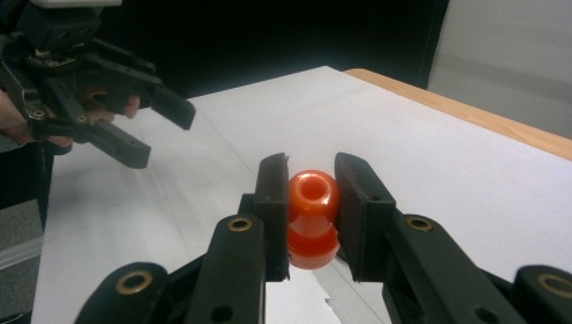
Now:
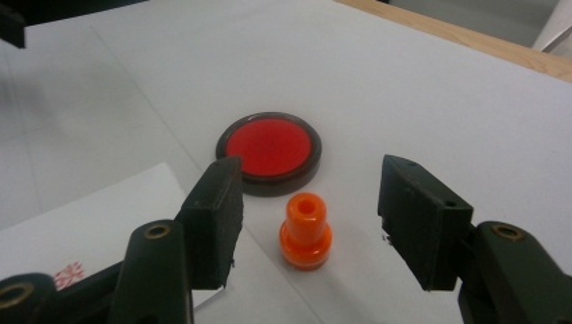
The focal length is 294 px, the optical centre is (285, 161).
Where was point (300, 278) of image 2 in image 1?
out of view
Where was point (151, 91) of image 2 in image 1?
[257, 169]
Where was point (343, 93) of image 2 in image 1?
[418, 181]
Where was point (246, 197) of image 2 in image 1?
hidden
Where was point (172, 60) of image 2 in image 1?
[268, 142]
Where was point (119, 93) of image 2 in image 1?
[232, 170]
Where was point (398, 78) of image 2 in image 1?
[465, 170]
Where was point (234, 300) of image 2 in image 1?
out of view
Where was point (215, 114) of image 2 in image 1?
hidden
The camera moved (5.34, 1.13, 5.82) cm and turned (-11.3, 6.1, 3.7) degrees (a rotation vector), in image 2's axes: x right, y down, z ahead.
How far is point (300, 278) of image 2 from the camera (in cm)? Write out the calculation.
Same point in image 1: out of view, so can't triangulate
Estimated depth ≈ 14.3 cm
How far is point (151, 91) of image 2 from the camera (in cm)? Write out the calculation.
Same point in image 1: (257, 169)
Lens distortion: small
Corrected for the turn = (257, 169) rotated by (11.3, -6.1, -3.7) degrees = (223, 113)
Disparity in x = 223 - 151 = 72 px
Pixels from centre = 223 - 285 = -62 px
Depth = (focal length × move right - pixels from centre × move ahead) / disparity = (294 × 5.34 - (-62) × 5.82) / 72 = (1569.96 - (-360.84)) / 72 = 1930.8 / 72 = 26.8 cm
